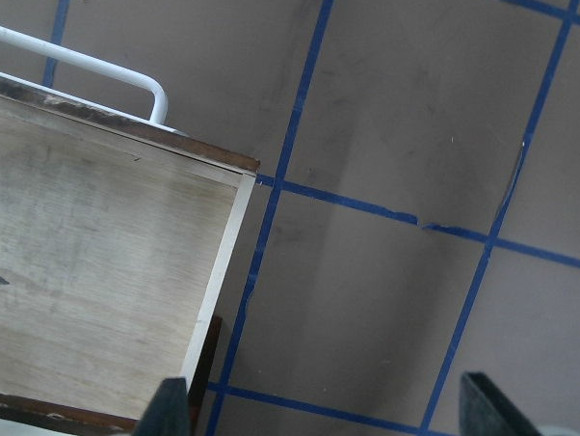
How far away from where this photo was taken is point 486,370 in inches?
19.84

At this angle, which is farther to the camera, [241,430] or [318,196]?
[241,430]

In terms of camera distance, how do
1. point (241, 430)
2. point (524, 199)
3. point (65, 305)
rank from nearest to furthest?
point (65, 305)
point (524, 199)
point (241, 430)

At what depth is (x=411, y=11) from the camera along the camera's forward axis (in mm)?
434

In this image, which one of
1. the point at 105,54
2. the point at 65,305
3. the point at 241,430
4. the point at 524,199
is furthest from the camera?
the point at 241,430

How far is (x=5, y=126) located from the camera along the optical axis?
13.29 inches

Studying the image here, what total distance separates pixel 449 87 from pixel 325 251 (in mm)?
207

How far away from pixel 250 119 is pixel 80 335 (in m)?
0.247

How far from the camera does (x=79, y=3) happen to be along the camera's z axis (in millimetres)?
422

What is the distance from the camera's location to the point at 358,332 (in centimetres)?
49.0

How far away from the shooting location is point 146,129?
11.11 inches

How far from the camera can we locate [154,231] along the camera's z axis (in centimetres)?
34.9

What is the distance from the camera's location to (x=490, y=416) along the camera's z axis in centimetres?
12.3

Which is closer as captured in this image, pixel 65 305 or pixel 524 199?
pixel 65 305

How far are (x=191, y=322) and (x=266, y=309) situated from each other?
13.8 cm

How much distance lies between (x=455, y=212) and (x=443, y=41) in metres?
0.171

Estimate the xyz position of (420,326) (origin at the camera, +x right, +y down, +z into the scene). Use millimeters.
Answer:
(143, 119, 491)

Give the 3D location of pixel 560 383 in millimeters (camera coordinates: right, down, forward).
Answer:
(309, 189, 510)

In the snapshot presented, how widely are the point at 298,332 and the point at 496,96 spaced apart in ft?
1.043

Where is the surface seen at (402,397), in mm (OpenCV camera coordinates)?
(127, 204, 506)

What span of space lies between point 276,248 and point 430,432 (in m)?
0.282

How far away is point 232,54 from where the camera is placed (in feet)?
1.427
